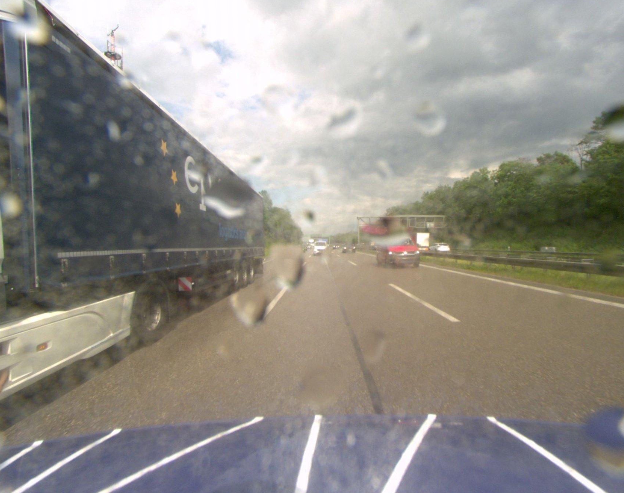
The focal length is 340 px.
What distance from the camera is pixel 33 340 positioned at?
321cm

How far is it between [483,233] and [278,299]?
7542cm

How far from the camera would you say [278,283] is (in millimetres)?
14225

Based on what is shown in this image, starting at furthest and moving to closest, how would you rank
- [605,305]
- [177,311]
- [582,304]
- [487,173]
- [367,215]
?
[367,215] > [487,173] > [605,305] > [582,304] > [177,311]

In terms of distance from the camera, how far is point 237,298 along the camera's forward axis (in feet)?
35.3

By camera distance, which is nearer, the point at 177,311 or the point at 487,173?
the point at 177,311

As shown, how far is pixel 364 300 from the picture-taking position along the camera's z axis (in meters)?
9.58

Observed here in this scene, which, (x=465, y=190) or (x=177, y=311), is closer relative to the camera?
(x=177, y=311)

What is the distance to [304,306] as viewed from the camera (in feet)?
29.8

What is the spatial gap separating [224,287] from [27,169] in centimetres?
778

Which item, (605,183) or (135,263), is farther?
(605,183)

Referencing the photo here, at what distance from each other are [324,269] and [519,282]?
11048 millimetres

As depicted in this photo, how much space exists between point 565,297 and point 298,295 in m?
8.18

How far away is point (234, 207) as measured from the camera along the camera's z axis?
36.1ft

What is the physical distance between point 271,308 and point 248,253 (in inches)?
175

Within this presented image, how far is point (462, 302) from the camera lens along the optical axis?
28.4ft

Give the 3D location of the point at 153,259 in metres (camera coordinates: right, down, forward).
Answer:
(-2.55, 0.21, 5.45)

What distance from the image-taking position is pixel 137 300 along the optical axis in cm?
503

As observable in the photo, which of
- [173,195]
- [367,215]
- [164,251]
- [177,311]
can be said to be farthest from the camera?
[367,215]

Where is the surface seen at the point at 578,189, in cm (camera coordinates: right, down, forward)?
(3662, -780, 4533)

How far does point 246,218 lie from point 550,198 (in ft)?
180

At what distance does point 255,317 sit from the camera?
779cm

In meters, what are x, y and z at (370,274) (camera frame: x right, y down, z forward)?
(2.93, 1.42, 16.79)
